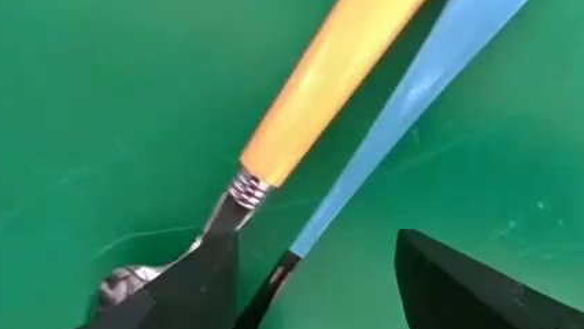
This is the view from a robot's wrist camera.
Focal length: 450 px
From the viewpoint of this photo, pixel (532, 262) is 11.8 cm away.
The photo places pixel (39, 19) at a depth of 13.0 cm.
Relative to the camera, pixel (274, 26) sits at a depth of 11.9 cm.
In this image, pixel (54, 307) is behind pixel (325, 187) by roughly 2.5 cm.
